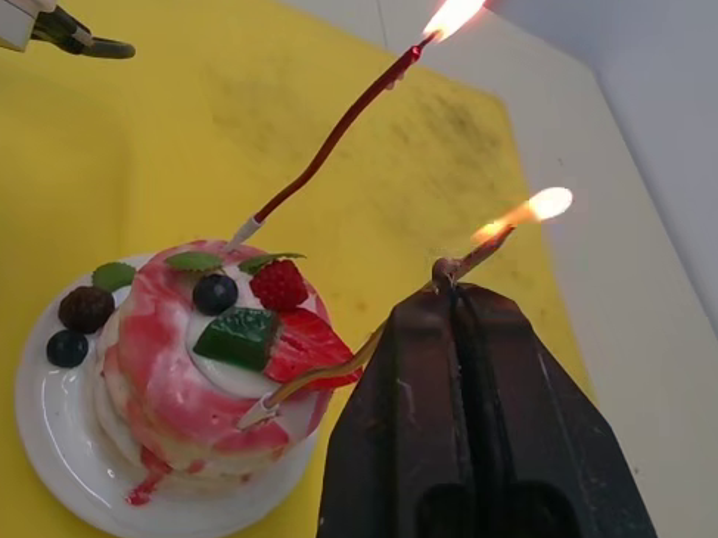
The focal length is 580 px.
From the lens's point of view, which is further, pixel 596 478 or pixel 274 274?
pixel 274 274

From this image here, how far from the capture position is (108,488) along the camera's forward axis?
0.213 meters

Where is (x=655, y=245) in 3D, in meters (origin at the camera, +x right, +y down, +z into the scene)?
(0.336, -0.027, 0.626)

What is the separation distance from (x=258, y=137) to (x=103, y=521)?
0.228 metres

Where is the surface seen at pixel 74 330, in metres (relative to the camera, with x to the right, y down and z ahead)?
(-0.110, 0.024, 0.231)

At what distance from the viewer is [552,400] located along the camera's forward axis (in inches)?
2.68

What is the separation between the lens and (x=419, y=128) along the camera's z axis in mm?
464

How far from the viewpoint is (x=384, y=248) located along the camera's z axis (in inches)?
14.53

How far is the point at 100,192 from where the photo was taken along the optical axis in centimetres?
28.4

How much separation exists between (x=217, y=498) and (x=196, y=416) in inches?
2.17

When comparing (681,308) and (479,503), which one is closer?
(479,503)

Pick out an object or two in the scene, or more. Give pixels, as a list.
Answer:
- short burning match (472, 252)

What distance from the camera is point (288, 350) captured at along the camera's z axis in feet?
0.655

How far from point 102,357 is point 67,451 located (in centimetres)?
3.5

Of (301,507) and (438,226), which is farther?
(438,226)

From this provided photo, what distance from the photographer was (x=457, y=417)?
6.7 cm

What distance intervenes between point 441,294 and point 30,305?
8.22 inches

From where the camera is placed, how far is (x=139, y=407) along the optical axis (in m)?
0.194
